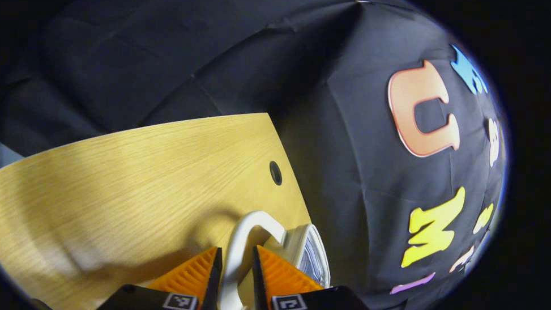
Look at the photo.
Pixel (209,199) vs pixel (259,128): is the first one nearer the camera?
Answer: yep
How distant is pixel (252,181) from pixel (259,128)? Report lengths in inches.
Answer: about 5.2 inches
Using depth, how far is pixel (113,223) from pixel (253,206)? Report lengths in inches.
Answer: about 6.7 inches
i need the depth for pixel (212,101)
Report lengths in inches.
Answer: about 16.9 inches
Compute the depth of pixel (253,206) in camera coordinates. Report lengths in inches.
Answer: about 8.5 inches
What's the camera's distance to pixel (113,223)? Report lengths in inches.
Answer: about 2.3 inches
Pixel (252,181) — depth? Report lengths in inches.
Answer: about 9.3 inches
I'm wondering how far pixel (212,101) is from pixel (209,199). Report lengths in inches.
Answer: about 14.5 inches
